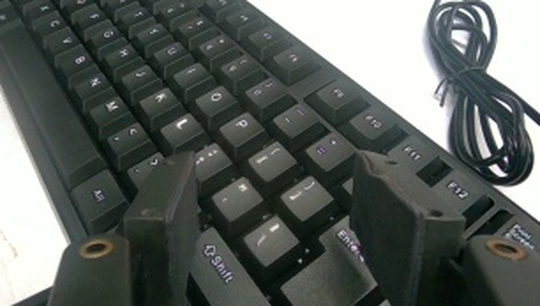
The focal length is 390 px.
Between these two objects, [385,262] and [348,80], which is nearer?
[385,262]

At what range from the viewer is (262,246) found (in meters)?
0.120

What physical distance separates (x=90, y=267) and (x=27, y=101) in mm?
136

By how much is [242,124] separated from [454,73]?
0.107 m

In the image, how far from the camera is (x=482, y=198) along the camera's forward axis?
0.131m

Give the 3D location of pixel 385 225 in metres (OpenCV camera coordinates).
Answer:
(0.024, 0.015, 0.082)

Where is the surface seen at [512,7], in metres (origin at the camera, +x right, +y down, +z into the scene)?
(0.140, -0.084, 0.234)

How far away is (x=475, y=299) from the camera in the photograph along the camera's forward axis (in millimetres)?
63

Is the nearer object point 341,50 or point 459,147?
point 459,147

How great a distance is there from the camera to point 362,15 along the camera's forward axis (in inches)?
9.03

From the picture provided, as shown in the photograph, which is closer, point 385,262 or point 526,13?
point 385,262

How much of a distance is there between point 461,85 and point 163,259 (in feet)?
0.531

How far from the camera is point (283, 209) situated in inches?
5.08

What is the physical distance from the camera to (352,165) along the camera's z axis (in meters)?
0.139

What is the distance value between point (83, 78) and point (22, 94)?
0.100 feet

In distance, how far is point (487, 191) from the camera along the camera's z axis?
0.134 metres

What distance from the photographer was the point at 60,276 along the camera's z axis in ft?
0.194

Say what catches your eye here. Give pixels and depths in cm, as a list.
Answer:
- coil [486,82]: 17.4 cm
- keyboard [159,62]: 17.2 cm
